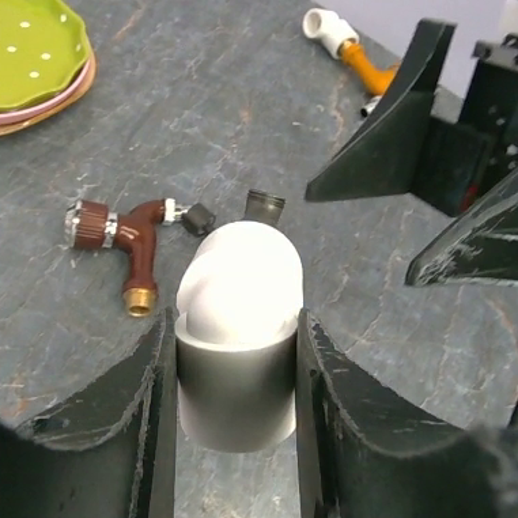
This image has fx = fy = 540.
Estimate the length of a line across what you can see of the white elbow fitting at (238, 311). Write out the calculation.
Actual size ≈ 6.7 cm
Endpoints: (232, 452), (243, 221)
Apparent size = √((243 - 232)² + (452 - 221)²) = 231 px
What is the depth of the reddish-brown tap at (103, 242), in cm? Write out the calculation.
Actual size ≈ 6.8 cm
Endpoints: (67, 231), (154, 258)
Apparent size = √((154 - 67)² + (258 - 231)²) = 91 px
Depth = focal length × actual size / apparent size = 540 × 6.8 / 91 = 40.4 cm
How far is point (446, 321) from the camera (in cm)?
48.2
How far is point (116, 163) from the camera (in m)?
0.484
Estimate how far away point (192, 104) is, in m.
0.554
